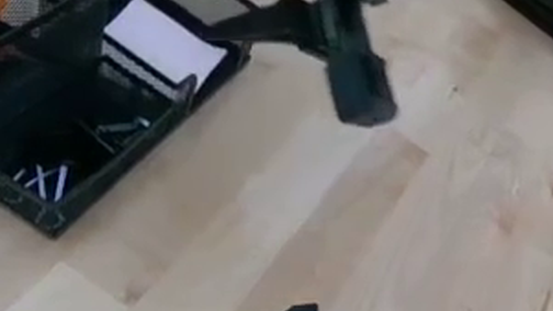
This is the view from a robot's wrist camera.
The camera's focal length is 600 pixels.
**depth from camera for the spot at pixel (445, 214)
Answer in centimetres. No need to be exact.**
45 cm

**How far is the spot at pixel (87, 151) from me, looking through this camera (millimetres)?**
375 mm

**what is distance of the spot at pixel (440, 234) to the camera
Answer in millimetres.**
439 mm

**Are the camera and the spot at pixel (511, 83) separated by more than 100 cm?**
nope

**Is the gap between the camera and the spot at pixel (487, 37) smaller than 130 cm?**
yep

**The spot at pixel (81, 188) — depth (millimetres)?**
347 mm

